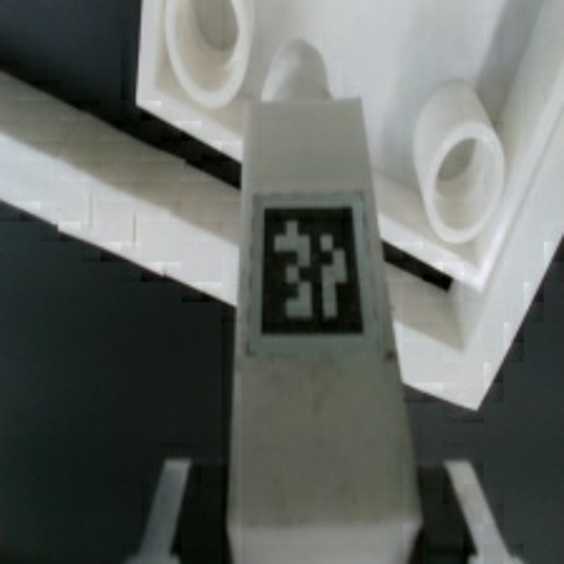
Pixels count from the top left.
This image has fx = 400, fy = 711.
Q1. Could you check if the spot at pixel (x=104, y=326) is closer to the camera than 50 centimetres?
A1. yes

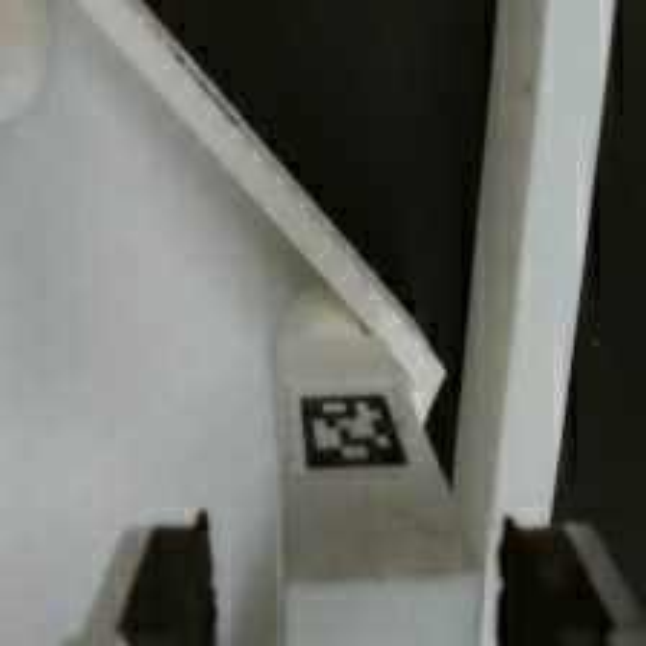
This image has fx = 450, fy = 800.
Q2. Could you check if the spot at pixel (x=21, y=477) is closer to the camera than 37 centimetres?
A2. yes

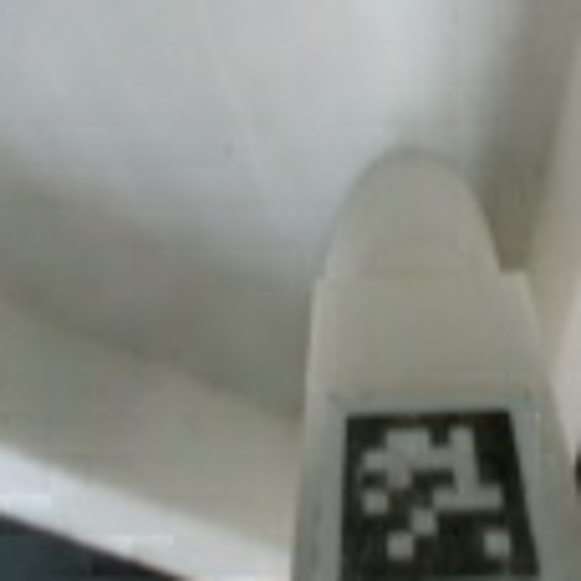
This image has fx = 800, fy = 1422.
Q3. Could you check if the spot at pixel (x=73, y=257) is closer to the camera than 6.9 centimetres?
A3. no

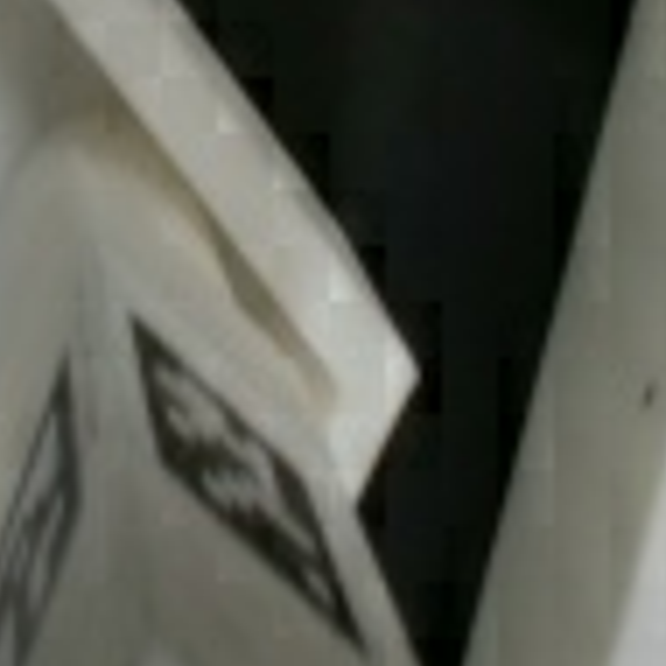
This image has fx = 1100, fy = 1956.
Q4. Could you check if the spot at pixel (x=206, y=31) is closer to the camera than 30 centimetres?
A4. yes

